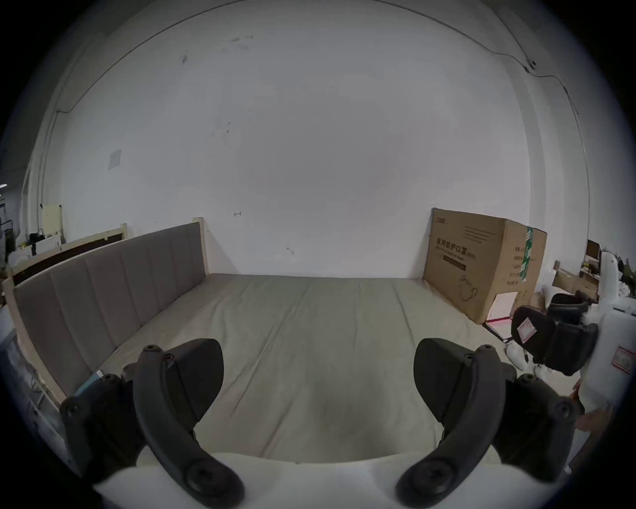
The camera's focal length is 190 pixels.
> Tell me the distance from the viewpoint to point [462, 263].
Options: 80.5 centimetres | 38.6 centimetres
80.5 centimetres
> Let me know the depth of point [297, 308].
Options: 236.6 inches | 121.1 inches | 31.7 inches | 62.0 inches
31.7 inches
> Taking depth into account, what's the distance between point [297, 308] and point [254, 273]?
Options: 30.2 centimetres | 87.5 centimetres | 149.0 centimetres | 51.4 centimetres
51.4 centimetres
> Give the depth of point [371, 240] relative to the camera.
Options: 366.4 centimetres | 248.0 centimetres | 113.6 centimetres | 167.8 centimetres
113.6 centimetres
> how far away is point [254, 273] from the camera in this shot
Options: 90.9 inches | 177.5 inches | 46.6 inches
46.6 inches
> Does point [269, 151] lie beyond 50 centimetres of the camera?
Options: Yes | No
Yes
